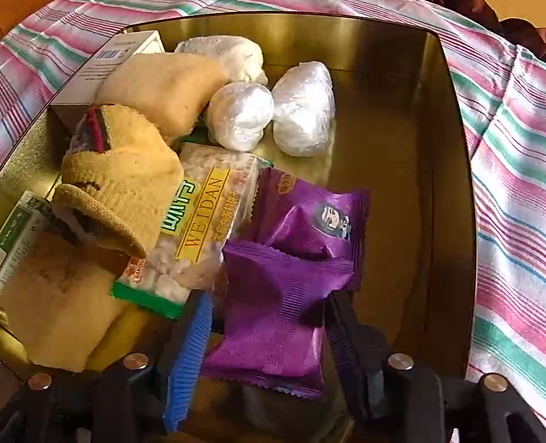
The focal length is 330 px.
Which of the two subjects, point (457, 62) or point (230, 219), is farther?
point (457, 62)

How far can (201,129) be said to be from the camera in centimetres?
20.6

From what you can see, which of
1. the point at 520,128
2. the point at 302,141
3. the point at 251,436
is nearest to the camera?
the point at 251,436

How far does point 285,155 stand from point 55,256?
0.15 meters

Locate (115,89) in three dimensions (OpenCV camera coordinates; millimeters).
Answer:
(-101, -83, 183)

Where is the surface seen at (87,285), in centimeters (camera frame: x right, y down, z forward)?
(-8.6, 3.1, 13.6)

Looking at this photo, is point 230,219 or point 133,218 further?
point 230,219

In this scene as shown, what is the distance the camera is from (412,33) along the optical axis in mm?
197

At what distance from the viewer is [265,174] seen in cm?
17.5

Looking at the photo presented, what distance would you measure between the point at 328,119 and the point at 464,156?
0.09 meters

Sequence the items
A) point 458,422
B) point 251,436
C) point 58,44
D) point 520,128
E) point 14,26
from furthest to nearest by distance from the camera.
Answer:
point 14,26, point 58,44, point 520,128, point 251,436, point 458,422

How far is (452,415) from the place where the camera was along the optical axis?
0.215 feet

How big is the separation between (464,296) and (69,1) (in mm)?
823

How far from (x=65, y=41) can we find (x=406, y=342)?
556mm

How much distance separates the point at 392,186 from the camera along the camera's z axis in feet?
0.63

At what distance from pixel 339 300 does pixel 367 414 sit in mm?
48

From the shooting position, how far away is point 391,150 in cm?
20.4

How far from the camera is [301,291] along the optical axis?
127mm

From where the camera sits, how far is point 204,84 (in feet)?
0.63

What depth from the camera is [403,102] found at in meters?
0.23

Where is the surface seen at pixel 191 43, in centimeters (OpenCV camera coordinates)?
(-6.4, -13.9, 22.7)

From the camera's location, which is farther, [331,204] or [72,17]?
[72,17]

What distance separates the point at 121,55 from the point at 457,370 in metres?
0.29
